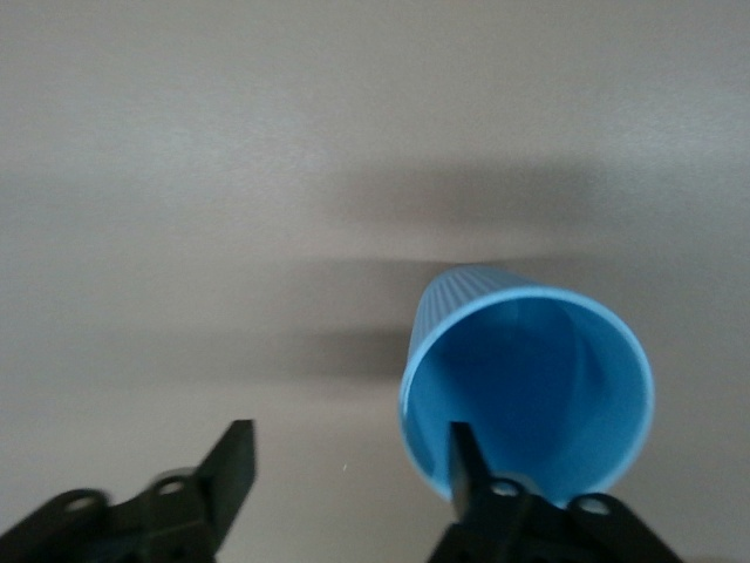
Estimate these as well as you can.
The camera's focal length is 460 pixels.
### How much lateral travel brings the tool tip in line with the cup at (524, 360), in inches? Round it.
3 in to the right

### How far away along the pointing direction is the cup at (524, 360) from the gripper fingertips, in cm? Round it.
7 cm

